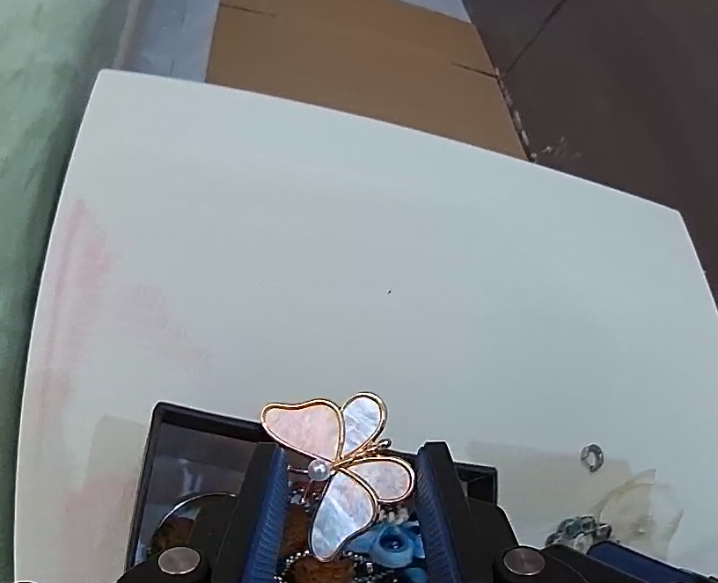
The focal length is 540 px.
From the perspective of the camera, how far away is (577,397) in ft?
0.845

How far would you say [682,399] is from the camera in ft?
0.956

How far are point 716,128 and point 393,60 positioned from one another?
67.5 centimetres

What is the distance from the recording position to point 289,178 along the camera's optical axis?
0.816 ft

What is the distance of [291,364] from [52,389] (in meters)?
0.091

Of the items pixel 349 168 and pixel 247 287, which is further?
pixel 349 168

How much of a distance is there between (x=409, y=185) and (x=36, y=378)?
200mm

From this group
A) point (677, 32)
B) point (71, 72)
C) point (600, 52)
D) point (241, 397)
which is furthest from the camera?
point (600, 52)

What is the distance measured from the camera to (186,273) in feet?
0.676

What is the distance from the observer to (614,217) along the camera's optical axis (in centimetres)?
34.6

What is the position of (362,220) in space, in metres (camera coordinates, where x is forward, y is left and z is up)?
(0.255, -0.002, 0.034)

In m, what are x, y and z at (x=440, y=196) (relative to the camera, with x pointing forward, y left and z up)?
(0.284, -0.043, 0.051)

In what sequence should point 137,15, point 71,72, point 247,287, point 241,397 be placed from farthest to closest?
point 137,15
point 71,72
point 247,287
point 241,397

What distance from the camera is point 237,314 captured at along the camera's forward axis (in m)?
0.207

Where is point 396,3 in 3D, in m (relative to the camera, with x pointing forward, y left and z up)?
(1.226, -0.096, 0.728)

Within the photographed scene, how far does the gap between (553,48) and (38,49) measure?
1.064 metres

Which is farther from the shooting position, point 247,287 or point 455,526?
point 247,287

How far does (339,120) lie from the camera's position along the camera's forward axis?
0.923 ft

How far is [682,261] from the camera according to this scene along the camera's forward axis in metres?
0.360

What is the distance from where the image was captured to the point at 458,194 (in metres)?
0.291

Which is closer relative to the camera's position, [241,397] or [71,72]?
[241,397]

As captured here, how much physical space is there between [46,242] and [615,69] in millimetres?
978
